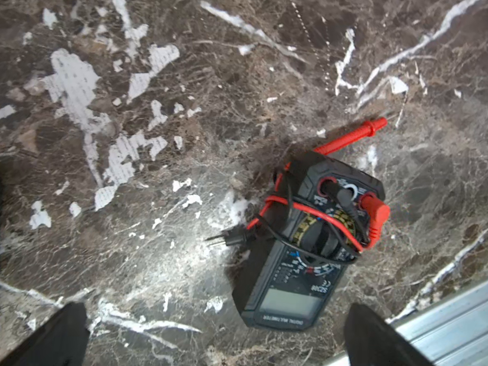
Which of the gripper's sides, left or right, faces the red probe at 353,135 from the wrist camera's view?
Answer: right
To look directly at the red probe at 353,135, should a person sharing the camera's viewpoint turn right or left?
Answer: right
